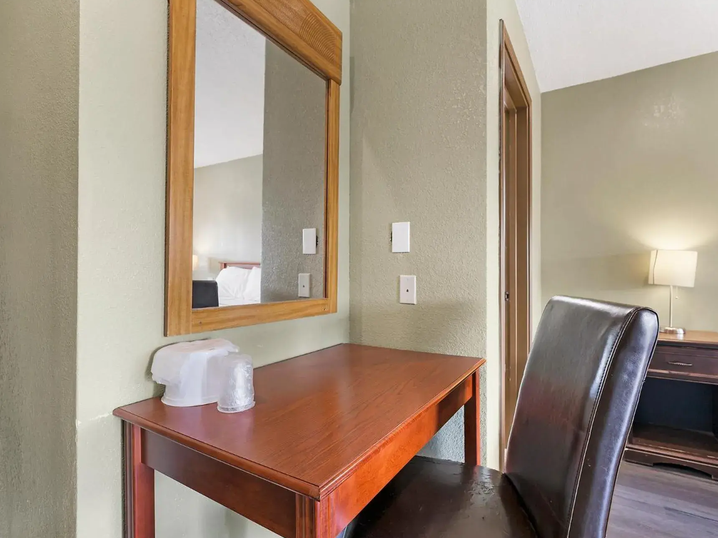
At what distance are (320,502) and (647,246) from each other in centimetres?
280

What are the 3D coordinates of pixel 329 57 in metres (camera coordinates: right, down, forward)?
(-0.11, -0.83, 1.51)

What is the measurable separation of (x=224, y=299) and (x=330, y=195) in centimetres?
62

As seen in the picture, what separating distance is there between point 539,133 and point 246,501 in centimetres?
299

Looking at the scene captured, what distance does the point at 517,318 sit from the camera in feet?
7.35

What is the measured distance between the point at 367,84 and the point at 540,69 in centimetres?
161

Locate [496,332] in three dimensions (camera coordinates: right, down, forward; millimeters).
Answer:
(539, 249, 1486)

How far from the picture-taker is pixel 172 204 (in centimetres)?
99

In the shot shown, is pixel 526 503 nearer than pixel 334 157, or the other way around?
pixel 526 503

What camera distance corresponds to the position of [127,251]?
2.99 feet

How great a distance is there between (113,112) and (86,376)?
23.3 inches

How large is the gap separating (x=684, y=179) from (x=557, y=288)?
1020mm

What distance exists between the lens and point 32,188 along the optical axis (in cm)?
94

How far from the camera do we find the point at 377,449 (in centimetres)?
69

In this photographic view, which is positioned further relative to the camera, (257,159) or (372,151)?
(372,151)

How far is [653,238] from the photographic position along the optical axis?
8.17ft

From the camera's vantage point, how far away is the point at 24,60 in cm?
97

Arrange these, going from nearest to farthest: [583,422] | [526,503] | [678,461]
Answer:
[583,422] → [526,503] → [678,461]

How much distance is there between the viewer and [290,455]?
65 cm

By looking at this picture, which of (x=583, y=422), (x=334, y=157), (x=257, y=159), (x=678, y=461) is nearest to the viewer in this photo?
(x=583, y=422)

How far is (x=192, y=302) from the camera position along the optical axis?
1.03 metres

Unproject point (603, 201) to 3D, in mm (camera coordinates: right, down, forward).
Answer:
(1700, -470, 2642)

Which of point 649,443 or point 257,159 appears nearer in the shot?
point 257,159
